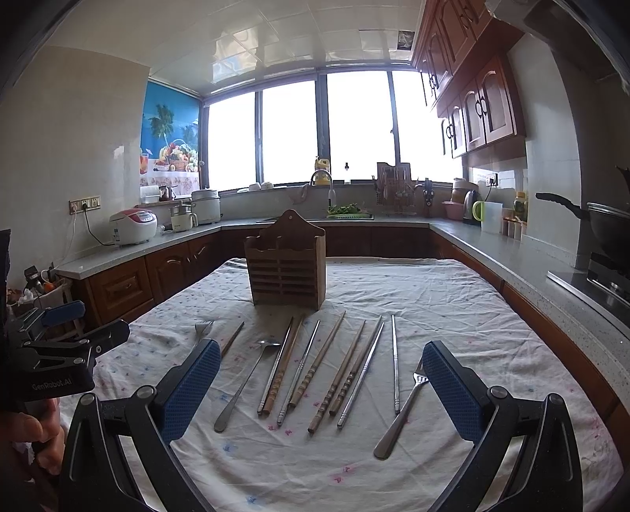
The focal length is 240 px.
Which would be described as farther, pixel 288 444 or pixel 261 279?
pixel 261 279

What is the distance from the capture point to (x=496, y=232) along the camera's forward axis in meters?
0.986

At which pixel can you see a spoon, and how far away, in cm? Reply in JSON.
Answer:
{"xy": [230, 411], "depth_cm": 21.9}

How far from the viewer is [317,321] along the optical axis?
41.2 centimetres

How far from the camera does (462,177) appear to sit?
181.2cm

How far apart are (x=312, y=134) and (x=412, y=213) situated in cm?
119.2

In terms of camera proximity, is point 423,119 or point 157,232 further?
point 423,119

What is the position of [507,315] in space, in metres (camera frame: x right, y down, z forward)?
(0.356, 0.085, 0.356)

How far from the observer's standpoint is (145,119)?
1.359 m

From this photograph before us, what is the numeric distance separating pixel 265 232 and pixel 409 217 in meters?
1.330

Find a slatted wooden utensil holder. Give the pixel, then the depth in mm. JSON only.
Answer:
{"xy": [288, 268], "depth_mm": 451}

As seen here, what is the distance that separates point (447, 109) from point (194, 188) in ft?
8.070

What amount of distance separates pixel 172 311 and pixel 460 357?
540 millimetres

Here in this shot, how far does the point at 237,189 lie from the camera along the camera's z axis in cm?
230.9

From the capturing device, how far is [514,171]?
1.019 metres

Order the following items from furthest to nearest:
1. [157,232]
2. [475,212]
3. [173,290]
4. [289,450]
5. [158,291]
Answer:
[157,232]
[173,290]
[158,291]
[475,212]
[289,450]

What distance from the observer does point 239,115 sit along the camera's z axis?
6.883 feet

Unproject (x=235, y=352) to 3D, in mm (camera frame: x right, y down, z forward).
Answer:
(-123, 120, 324)

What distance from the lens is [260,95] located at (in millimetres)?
1989
